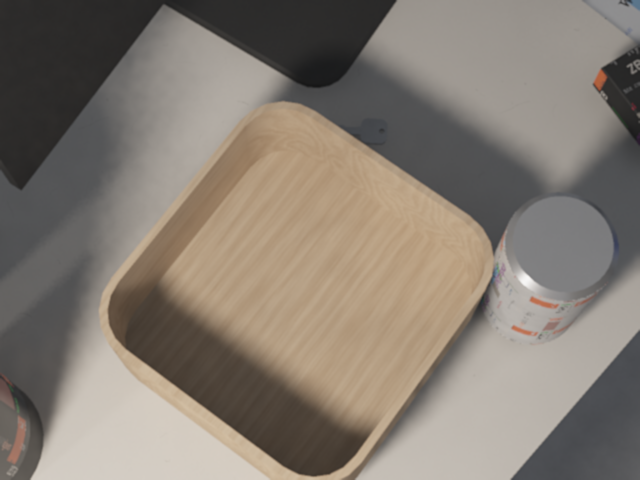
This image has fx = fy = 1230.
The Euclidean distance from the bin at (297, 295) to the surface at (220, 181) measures 9 centimeters.
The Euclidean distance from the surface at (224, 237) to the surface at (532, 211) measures 22 centimeters.
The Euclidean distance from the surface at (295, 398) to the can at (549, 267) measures 20 centimeters.
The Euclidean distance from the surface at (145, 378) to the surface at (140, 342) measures 6 centimeters.
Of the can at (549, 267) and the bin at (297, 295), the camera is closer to the can.
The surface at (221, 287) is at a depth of 82 centimeters.
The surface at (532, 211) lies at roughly 71 centimeters from the camera.
